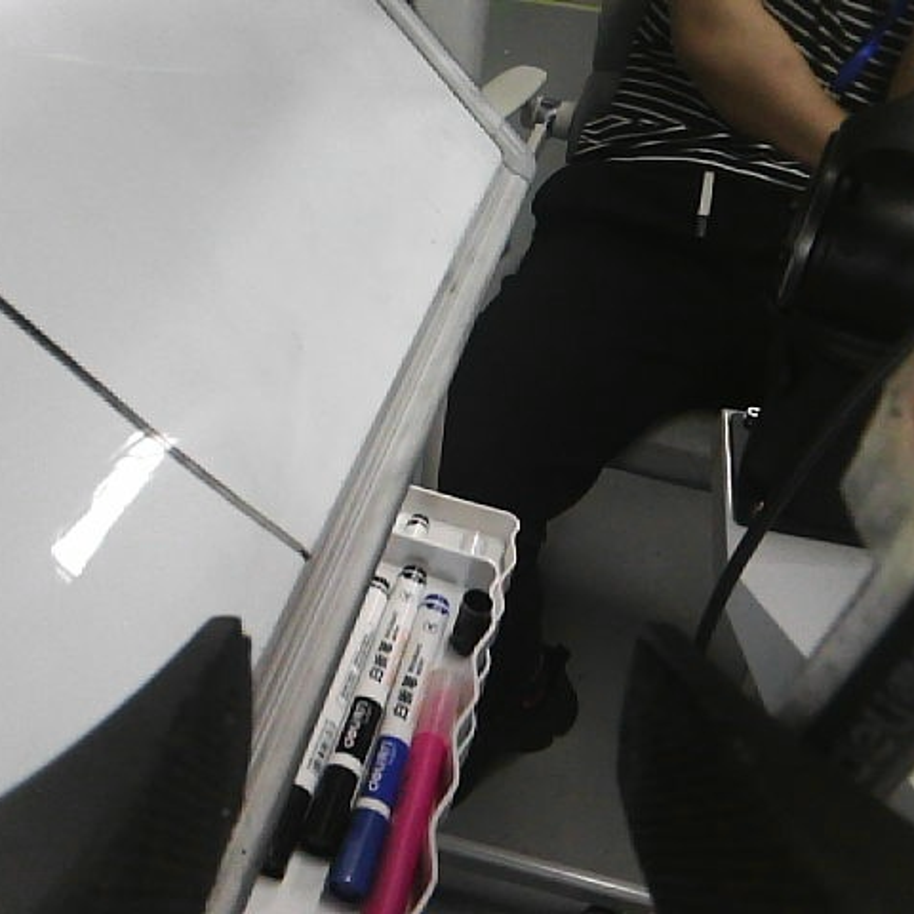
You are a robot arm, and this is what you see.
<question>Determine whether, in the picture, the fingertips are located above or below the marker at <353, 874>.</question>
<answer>Above.</answer>
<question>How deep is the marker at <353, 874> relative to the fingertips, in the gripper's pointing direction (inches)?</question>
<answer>Approx. 7 in.</answer>
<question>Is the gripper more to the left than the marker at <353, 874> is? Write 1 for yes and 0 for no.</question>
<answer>0</answer>
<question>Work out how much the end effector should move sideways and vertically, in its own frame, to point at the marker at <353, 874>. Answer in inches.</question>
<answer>Left by 1 in; down by 9 in.</answer>
